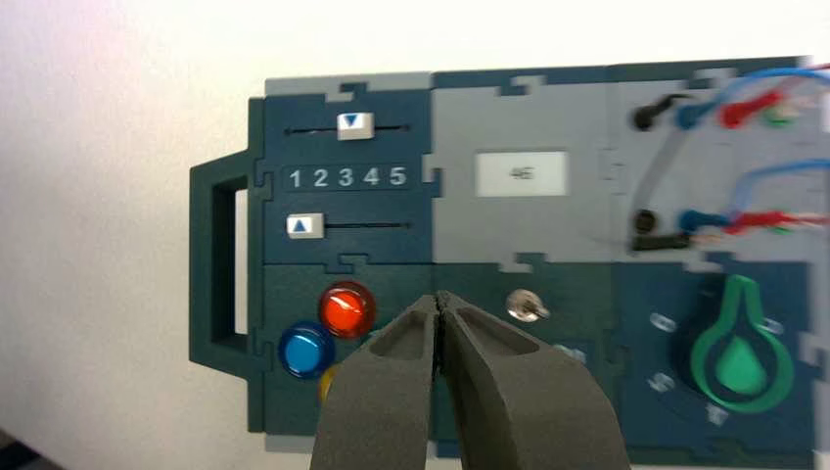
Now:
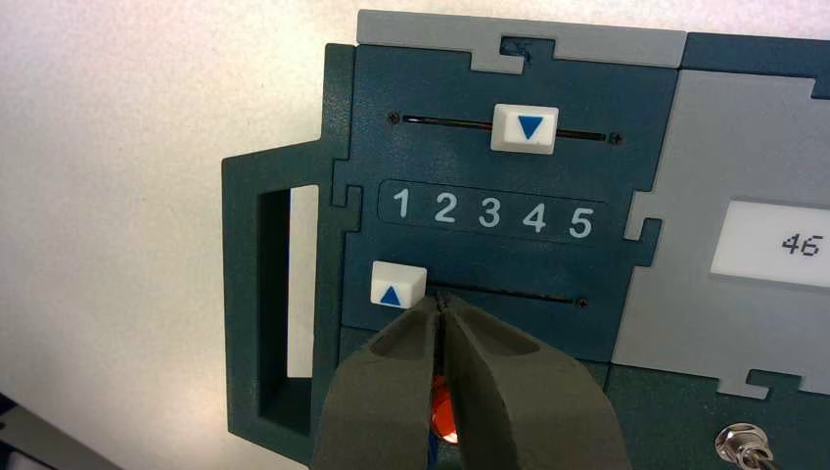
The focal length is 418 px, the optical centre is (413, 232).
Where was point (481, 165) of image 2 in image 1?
[336, 151]
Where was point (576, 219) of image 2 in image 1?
[393, 174]
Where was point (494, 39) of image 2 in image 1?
[336, 86]
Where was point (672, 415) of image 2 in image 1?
[478, 293]
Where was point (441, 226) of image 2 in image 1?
[319, 189]
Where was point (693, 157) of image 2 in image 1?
[450, 132]
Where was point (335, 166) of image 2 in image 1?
[256, 163]
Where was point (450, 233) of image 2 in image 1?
[325, 193]
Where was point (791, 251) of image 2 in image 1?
[515, 177]
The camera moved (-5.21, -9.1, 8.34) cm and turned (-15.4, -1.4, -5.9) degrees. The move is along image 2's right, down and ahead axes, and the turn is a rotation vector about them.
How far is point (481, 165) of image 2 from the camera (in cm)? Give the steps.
Match in image 1: (336, 151)
Lens distortion: small
With the camera's turn undone = (336, 151) rotated by (15.4, 1.4, 5.9) degrees = (355, 18)
Shift in y = 18 − 165 = -147 px
Pixels from centre = 18 − 232 = -214 px
Depth = (focal length × move down − pixels from centre × move ahead) / shift = (418 × (-9.1) − (-214) × 8.34) / (-147) = (-3803.8 − (-1784.76)) / (-147) = -2019.04 / (-147) = 13.7 cm
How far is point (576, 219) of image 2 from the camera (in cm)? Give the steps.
Match in image 1: (393, 174)
Lens distortion: small
With the camera's turn undone = (393, 174) rotated by (15.4, 1.4, 5.9) degrees = (415, 51)
Shift in y = 51 − 219 = -168 px
Pixels from centre = 51 − 232 = -181 px
Depth = (focal length × move down − pixels from centre × move ahead) / shift = (418 × (-9.1) − (-181) × 8.34) / (-168) = (-3803.8 − (-1509.54)) / (-168) = -2294.26 / (-168) = 13.7 cm
